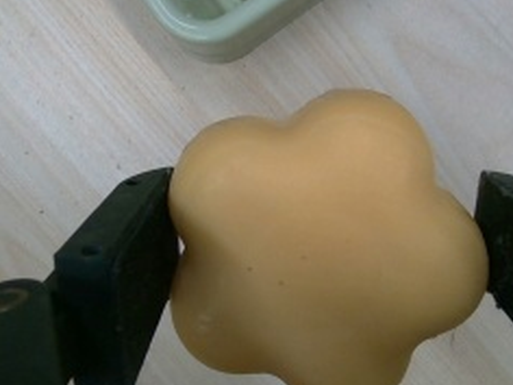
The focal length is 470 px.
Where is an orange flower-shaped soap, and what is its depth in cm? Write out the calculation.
Pixel: (331, 272)
Edges: (173, 295), (467, 217)
Apparent span = √((467 - 173)² + (295 - 217)²) = 304 px
Physical span ≈ 5.3 cm
Depth = focal length × physical span / apparent span = 470 × 5.3 / 304 = 8.2 cm
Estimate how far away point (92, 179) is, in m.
0.195
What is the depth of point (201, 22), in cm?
15.7
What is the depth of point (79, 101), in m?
0.193
